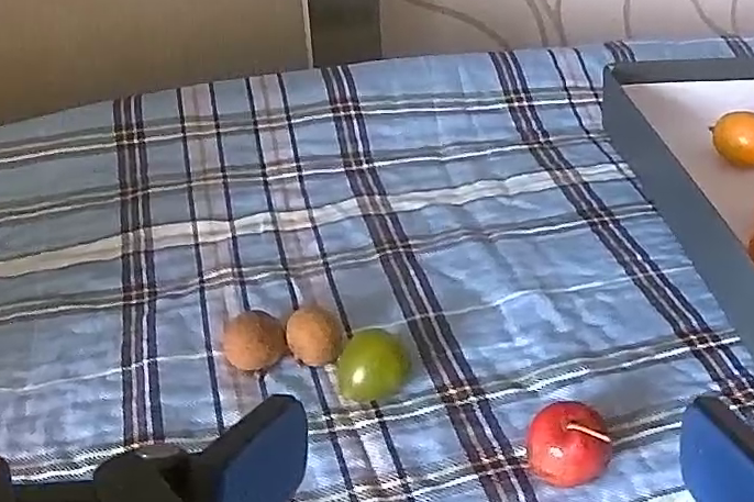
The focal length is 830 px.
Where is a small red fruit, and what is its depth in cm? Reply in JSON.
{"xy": [567, 435], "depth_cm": 27.1}
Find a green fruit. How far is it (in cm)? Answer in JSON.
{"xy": [373, 361], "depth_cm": 30.6}
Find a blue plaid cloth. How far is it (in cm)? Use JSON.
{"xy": [31, 291], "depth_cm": 35.5}
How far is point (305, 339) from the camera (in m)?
0.32
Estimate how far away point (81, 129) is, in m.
0.42
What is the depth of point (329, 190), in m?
0.43
